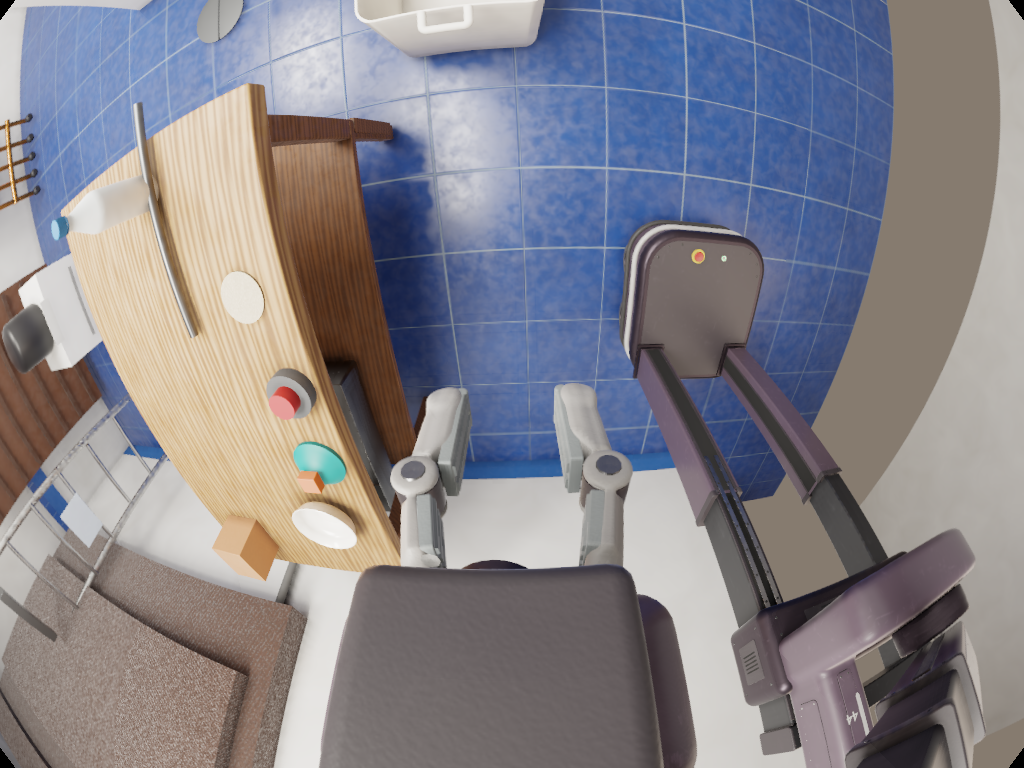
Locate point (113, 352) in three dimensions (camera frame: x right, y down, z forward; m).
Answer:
(-1.029, -0.081, 0.584)

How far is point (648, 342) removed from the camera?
1.241 m

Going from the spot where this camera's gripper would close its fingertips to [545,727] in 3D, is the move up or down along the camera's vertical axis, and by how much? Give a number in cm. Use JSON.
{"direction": "down", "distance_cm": 1.6}

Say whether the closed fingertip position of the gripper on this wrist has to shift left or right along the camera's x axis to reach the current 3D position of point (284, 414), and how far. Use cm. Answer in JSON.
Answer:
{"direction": "left", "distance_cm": 41.7}

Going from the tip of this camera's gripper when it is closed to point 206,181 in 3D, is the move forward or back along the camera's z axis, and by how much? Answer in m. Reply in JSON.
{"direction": "forward", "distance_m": 0.288}

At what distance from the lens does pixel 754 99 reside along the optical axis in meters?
0.922

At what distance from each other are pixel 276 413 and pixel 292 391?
0.056 metres

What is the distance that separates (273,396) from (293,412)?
0.048 metres

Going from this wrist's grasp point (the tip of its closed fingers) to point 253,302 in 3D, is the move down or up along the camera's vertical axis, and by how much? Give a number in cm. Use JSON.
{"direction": "up", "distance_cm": 15.3}

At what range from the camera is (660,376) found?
109.8 cm

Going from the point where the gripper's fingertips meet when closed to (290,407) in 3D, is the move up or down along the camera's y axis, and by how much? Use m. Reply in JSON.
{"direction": "down", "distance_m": 0.029}

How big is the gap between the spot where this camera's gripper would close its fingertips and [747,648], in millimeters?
707

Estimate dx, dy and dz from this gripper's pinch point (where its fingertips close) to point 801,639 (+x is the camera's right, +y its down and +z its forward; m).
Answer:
(0.427, 0.364, 0.230)

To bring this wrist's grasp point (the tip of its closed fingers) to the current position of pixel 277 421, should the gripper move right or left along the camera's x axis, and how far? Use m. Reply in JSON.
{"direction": "left", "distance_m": 0.497}

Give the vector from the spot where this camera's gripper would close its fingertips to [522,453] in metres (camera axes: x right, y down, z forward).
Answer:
(0.054, 0.345, 1.807)

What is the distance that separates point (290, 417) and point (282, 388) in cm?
5.5

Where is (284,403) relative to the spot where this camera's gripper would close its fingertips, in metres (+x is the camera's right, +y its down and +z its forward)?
(-0.407, 0.022, 0.473)

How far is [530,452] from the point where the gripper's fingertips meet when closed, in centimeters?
183.7

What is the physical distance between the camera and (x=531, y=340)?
1549 mm

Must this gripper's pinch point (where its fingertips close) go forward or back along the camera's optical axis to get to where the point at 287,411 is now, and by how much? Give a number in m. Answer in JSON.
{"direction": "forward", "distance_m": 0.484}
